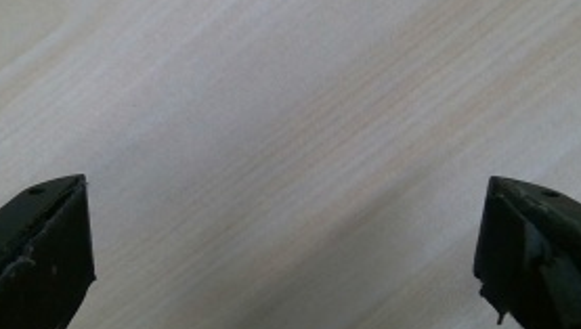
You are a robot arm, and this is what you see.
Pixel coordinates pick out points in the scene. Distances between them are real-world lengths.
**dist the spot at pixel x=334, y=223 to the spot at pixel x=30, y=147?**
About 9.4 cm.

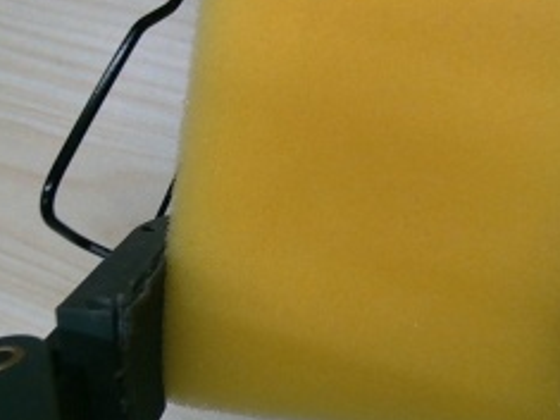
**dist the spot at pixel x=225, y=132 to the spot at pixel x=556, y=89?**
About 4.9 cm.

